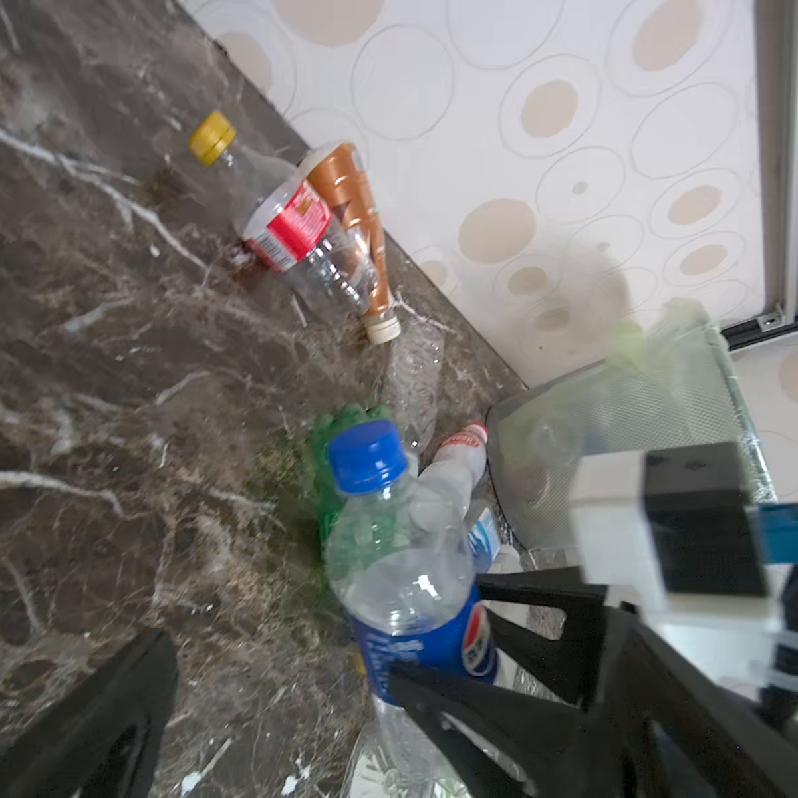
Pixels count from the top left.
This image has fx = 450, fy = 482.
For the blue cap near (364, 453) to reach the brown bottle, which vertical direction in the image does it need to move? Up
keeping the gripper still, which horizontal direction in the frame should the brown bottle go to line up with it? Right
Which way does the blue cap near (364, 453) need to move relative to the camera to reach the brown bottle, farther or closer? Farther
